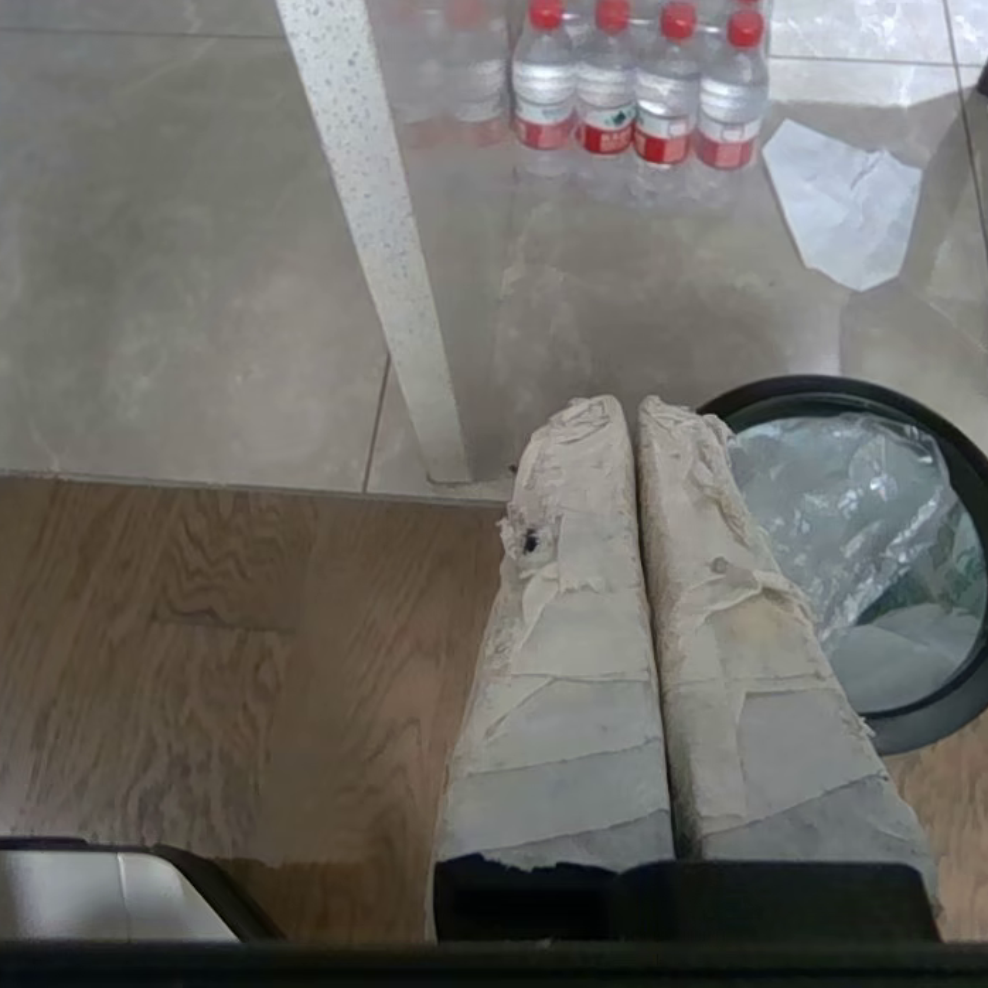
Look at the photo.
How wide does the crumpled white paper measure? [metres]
Approx. 0.158 meters.
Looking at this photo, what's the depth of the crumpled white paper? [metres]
Approx. 1.016 meters.
